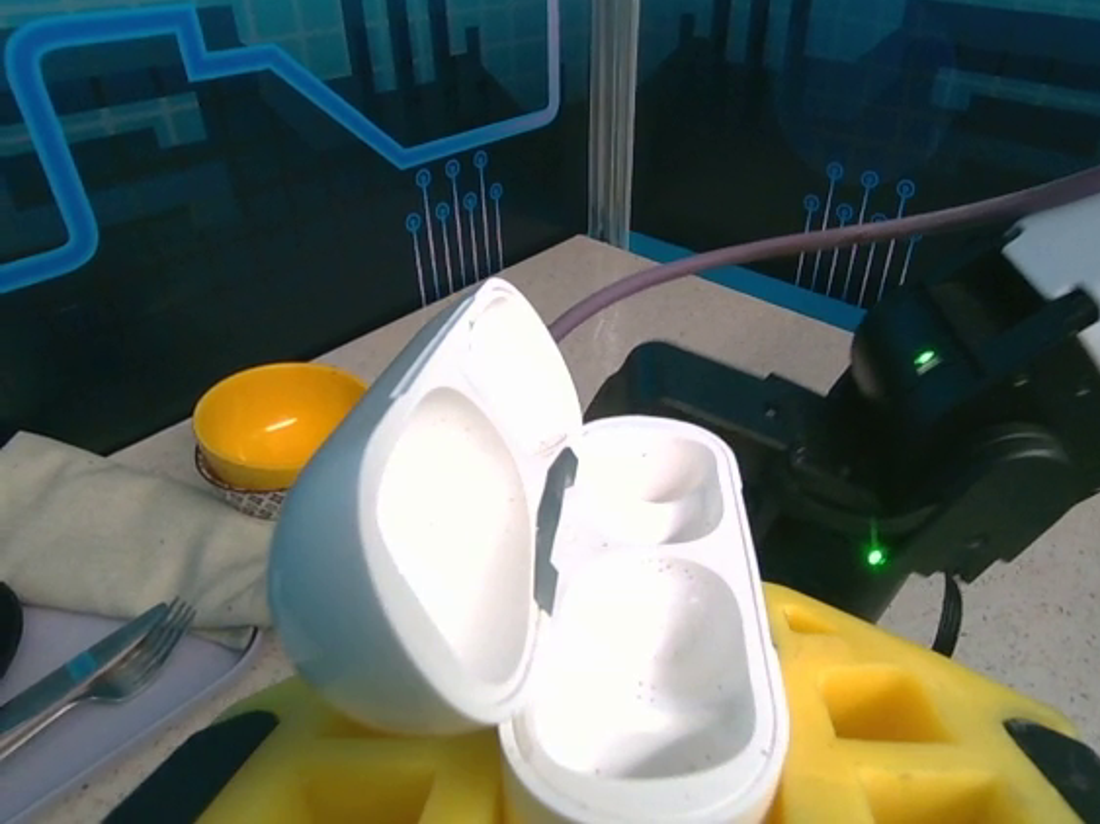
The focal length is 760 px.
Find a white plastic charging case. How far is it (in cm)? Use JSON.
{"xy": [610, 643], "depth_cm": 6.5}
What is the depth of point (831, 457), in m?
0.239
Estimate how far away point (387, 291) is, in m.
0.730
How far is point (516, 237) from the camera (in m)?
0.852
